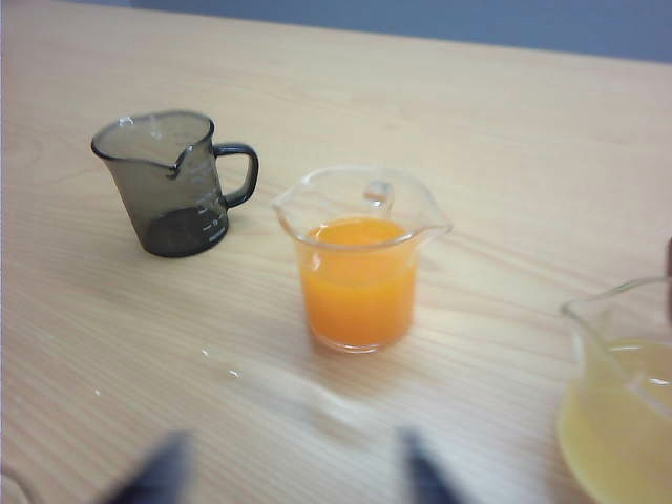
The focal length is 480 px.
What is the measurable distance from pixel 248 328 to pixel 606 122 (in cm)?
31.8

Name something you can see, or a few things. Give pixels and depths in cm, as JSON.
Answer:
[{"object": "smoky grey cup", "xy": [172, 184], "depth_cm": 23.0}, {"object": "pale yellow cup", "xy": [621, 389], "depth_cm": 17.3}]

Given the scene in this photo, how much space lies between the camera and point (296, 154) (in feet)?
1.15

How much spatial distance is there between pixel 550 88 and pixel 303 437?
1.262ft

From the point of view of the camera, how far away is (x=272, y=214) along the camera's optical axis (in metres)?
0.29

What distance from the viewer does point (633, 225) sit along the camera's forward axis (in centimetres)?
26.7

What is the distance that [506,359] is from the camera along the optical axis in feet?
0.65

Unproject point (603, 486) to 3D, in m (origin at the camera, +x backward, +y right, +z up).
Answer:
(-0.156, 0.085, -0.077)

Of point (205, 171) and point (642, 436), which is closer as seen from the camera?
point (642, 436)

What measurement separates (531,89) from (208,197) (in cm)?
31.8

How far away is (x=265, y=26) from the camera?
2.061 ft

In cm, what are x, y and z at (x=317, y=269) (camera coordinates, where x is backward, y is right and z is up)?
(-17.9, -0.9, -0.7)

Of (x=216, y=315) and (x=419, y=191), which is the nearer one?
(x=216, y=315)

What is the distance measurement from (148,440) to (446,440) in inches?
4.28

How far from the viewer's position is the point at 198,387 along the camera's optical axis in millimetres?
194

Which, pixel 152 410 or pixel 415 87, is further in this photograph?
pixel 415 87

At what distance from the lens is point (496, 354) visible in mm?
201

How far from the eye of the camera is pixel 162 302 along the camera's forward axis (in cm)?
23.3
